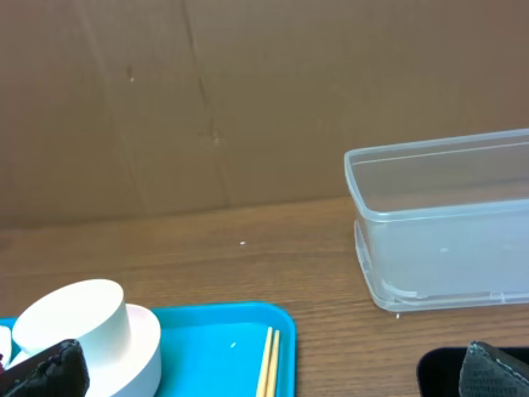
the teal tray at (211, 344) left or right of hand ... Left.
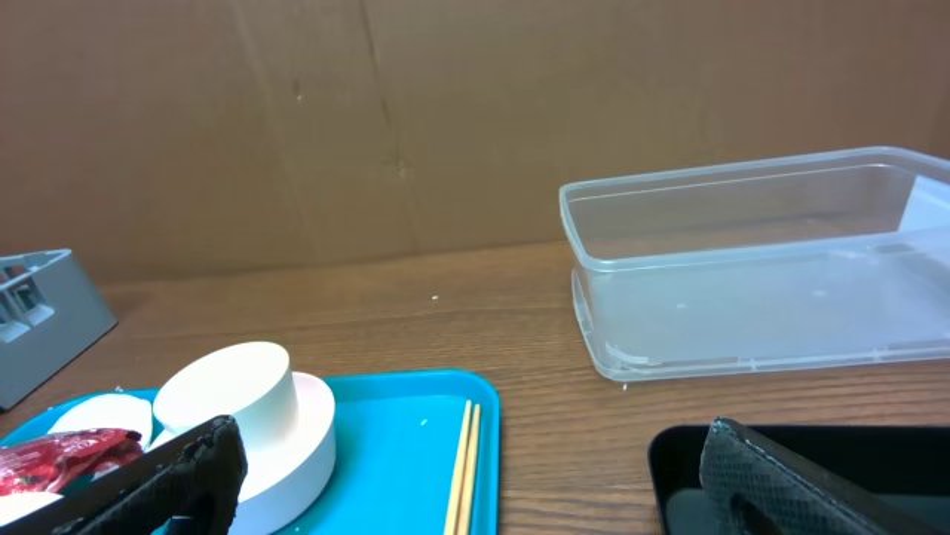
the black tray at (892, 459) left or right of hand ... Right.
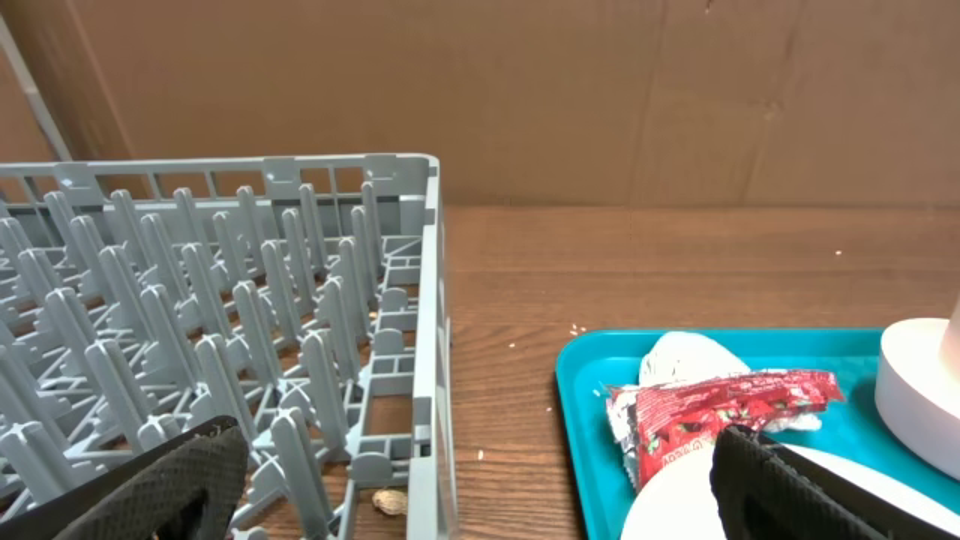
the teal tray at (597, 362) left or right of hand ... Right.
